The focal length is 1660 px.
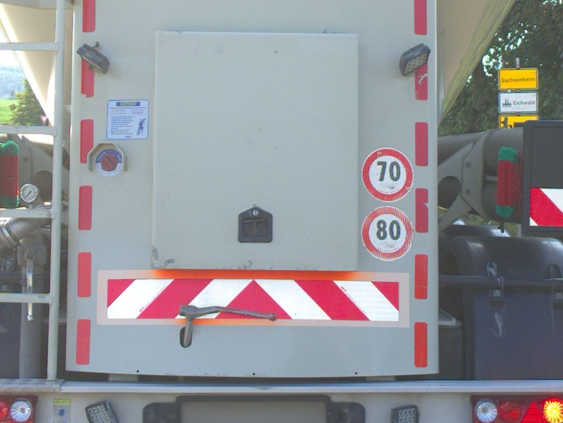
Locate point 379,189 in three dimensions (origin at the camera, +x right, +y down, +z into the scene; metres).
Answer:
(0.35, -0.08, 5.94)

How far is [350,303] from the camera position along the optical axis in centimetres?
590

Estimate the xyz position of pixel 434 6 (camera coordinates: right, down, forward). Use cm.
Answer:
(58, -77, 626)

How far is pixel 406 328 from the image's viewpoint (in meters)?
5.90

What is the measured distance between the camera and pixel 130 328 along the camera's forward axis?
585 centimetres

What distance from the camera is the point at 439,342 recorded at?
19.6 ft

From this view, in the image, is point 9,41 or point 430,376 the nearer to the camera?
point 430,376

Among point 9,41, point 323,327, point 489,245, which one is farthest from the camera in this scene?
point 489,245

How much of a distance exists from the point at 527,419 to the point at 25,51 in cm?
228

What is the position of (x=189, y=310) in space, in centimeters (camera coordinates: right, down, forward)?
(-32, 34, 583)

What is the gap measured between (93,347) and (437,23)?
5.62ft

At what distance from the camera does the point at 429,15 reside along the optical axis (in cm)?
609

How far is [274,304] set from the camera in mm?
5836

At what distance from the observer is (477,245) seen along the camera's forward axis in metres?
7.76

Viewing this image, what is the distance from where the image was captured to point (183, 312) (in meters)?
5.87

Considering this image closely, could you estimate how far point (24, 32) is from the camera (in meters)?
7.16

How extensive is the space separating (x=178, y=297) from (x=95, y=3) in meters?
1.14

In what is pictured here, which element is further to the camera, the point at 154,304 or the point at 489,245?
the point at 489,245

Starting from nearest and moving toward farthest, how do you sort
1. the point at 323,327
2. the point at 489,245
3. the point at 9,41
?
1. the point at 323,327
2. the point at 9,41
3. the point at 489,245

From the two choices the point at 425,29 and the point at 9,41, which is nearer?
the point at 425,29

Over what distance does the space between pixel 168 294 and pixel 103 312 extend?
0.31 meters

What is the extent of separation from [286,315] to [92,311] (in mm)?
707

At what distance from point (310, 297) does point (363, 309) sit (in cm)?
20
